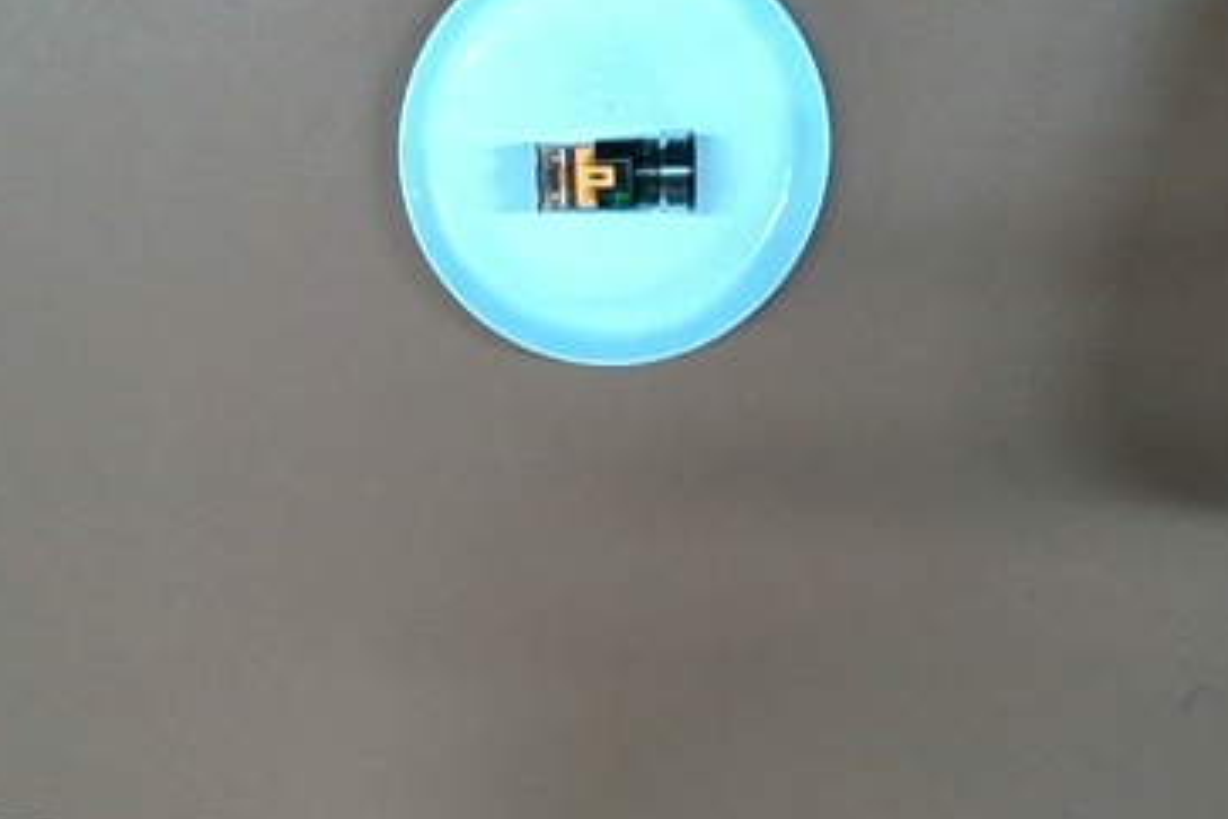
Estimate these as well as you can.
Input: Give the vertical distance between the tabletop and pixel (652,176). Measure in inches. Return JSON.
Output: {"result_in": 1.5}
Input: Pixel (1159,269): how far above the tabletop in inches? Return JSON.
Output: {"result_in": 0.0}
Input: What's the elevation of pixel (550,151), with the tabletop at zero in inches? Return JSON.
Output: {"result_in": 1.3}
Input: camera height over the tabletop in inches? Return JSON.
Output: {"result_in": 23.3}
